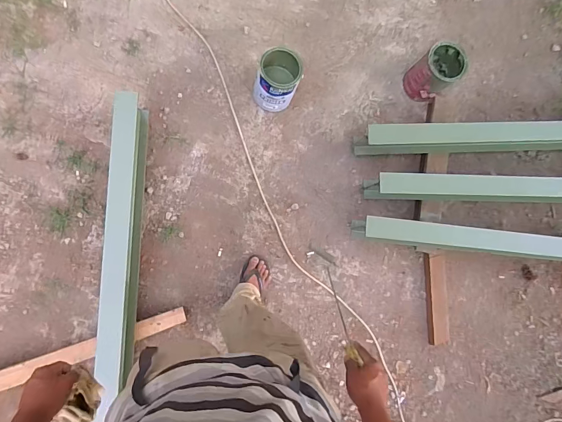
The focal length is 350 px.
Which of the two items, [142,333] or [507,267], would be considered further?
[507,267]

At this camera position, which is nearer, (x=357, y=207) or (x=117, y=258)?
(x=117, y=258)

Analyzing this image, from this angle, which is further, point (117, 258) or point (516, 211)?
point (516, 211)

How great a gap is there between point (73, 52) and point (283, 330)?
4.534 ft

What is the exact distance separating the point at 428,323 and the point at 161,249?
112.2 cm

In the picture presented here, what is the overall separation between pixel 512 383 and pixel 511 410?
109mm

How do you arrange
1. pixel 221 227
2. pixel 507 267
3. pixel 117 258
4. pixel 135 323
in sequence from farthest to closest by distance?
pixel 507 267, pixel 221 227, pixel 135 323, pixel 117 258

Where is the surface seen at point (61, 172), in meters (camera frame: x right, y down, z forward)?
(-0.847, -0.148, 1.317)

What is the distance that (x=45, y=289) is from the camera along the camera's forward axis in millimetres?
1245

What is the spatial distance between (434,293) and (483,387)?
45.0cm

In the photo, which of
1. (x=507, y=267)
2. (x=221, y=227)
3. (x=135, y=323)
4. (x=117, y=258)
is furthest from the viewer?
(x=507, y=267)

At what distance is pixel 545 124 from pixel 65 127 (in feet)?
6.624

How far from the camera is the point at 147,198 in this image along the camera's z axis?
1335 mm

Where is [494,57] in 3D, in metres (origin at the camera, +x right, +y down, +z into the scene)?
(0.976, -0.702, 1.682)

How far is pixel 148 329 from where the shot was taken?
1230 mm

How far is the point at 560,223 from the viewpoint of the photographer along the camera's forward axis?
1.644 metres

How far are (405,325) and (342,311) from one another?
27.9 centimetres

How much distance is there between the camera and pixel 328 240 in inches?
57.14

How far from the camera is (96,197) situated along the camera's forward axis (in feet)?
4.335

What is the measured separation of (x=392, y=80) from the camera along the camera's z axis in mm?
1586

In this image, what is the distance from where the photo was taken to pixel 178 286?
1.332m

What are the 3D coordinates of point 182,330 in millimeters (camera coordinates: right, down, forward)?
(-373, 454, 1302)

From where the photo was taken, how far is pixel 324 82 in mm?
1528
